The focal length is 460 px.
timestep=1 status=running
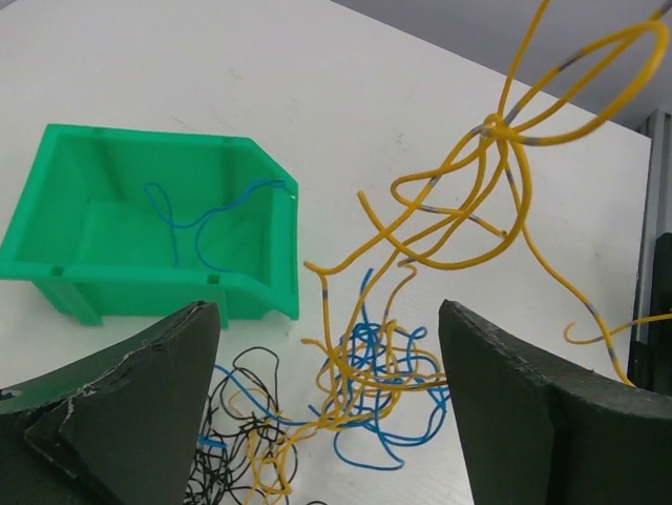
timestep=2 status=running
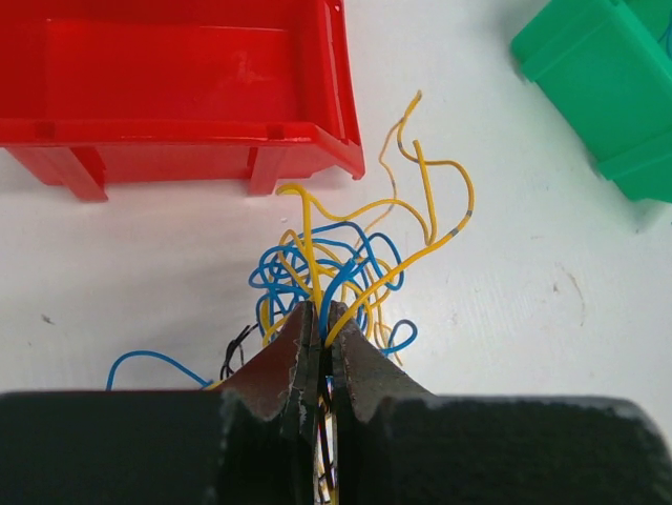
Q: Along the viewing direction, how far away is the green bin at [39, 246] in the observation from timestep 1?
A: Around 28.7 centimetres.
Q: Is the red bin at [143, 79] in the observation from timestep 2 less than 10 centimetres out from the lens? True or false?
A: False.
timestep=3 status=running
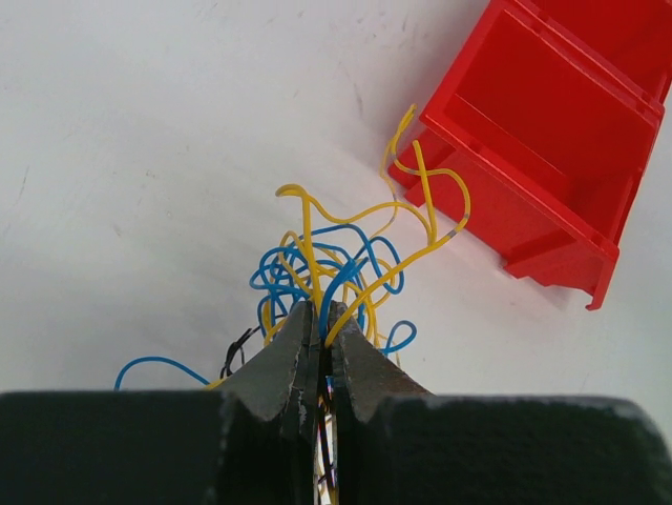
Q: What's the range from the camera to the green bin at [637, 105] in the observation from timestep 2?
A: Around 28.3 centimetres.
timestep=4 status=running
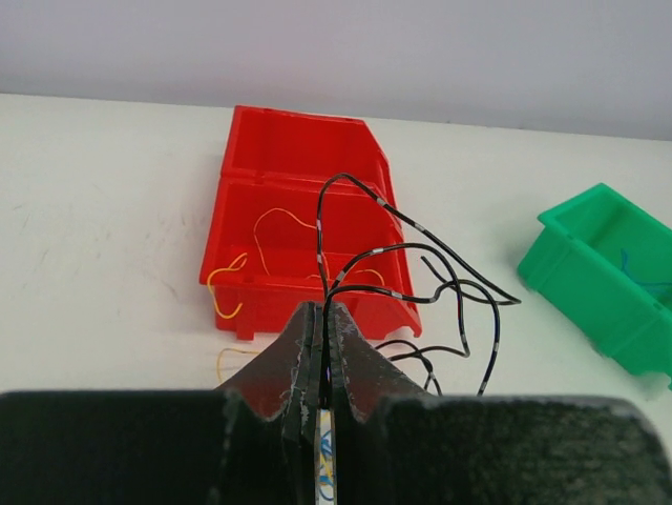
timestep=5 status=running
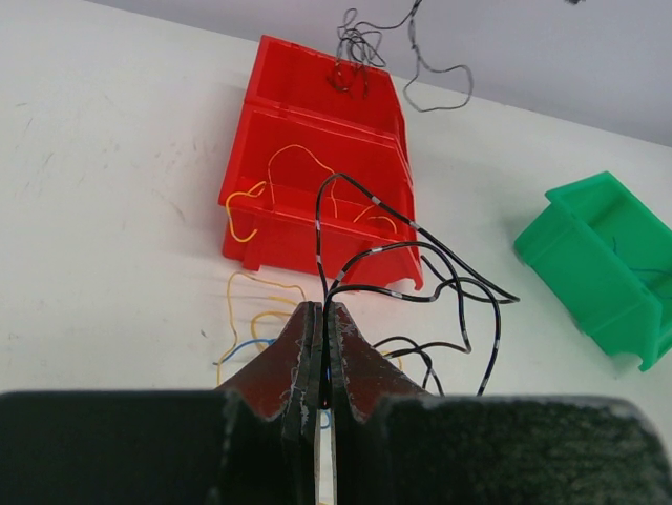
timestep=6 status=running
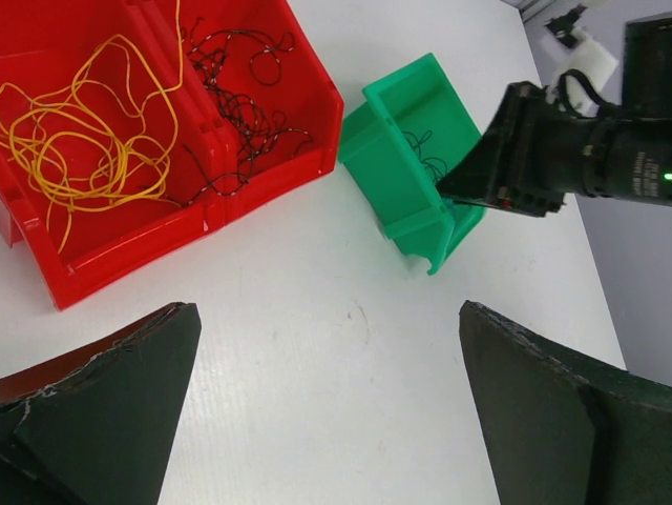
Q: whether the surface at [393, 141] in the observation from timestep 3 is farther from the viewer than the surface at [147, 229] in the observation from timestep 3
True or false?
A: True.
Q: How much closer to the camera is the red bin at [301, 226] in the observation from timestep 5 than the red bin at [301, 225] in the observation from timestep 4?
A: 9.4 centimetres.
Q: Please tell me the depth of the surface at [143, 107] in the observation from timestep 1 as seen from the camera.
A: Around 44.1 centimetres.
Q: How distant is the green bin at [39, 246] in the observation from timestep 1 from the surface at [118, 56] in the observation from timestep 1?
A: Around 27.9 centimetres.
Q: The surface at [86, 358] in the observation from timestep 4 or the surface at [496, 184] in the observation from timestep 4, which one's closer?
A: The surface at [86, 358] in the observation from timestep 4.
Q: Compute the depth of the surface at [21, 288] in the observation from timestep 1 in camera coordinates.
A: Around 33.3 centimetres.
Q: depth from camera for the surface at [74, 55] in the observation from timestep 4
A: Around 55.9 centimetres.
